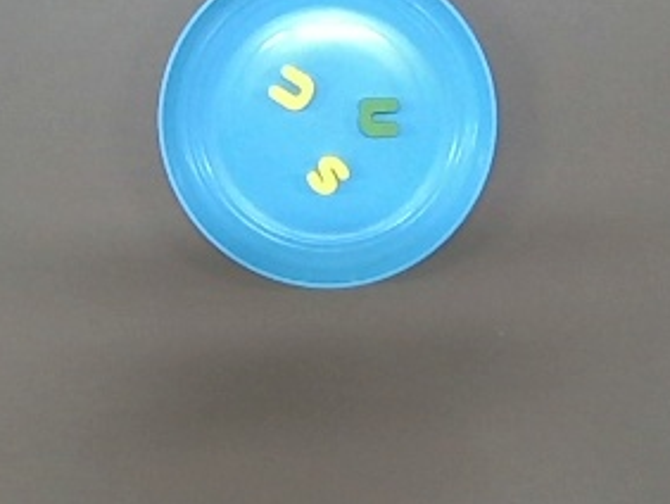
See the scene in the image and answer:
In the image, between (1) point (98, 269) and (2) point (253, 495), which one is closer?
(1) point (98, 269)

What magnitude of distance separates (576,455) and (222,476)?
0.23m

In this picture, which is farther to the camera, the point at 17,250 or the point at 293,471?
the point at 293,471

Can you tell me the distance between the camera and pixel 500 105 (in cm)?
55.8

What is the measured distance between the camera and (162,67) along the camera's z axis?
549mm

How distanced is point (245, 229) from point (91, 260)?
10.1 cm

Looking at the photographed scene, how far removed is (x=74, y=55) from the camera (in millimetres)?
546

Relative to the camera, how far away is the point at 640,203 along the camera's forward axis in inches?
22.58

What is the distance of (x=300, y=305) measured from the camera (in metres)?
0.58

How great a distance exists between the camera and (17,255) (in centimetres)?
57.4

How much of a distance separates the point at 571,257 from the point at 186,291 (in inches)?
9.56

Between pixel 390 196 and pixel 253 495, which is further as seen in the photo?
pixel 253 495

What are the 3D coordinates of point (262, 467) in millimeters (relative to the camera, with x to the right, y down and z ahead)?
(-47, 140, 611)

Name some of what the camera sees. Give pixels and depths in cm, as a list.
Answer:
- blue plate [215,174]: 55.5 cm

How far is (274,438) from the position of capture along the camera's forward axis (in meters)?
0.61

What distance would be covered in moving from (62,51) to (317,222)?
0.18m

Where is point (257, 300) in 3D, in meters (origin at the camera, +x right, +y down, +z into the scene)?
(-0.049, 0.030, 0.584)

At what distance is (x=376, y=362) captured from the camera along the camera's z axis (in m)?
0.59
